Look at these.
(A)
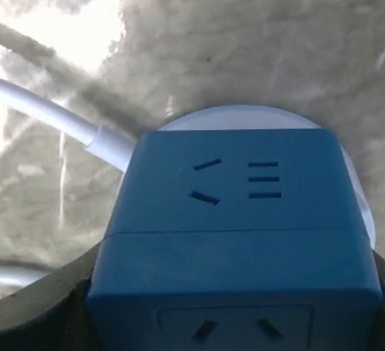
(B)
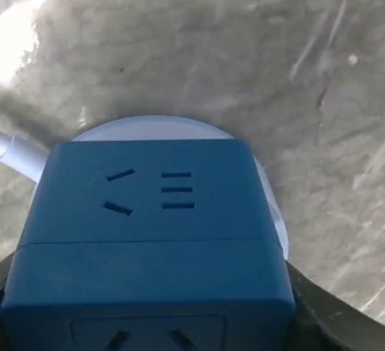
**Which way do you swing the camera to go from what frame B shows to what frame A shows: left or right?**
left

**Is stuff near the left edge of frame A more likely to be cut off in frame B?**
yes

